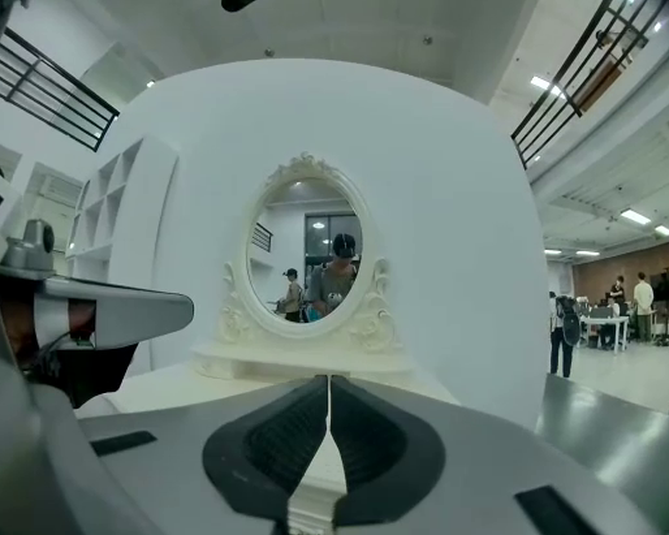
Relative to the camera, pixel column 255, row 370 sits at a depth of 0.57 m.
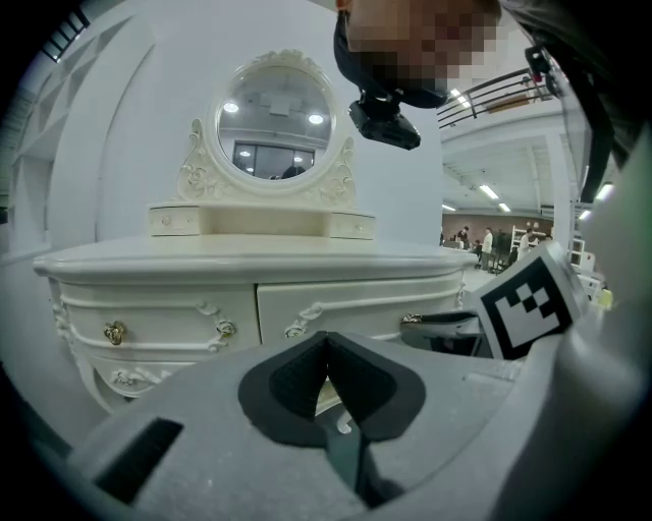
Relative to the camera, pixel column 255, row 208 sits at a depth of 0.40 m.
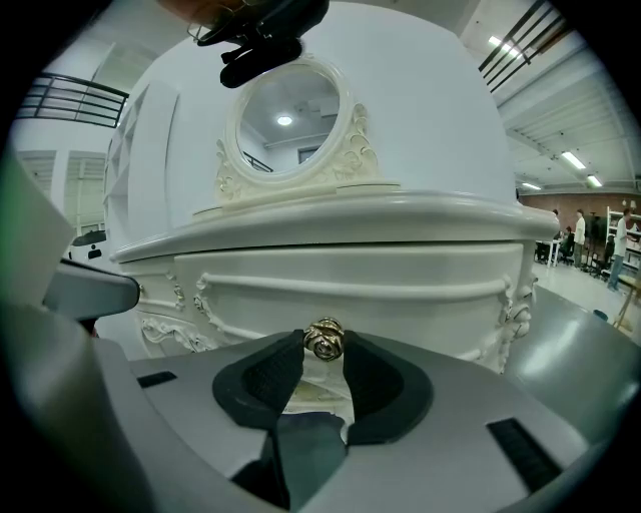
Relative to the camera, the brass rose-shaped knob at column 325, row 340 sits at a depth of 0.10 m.
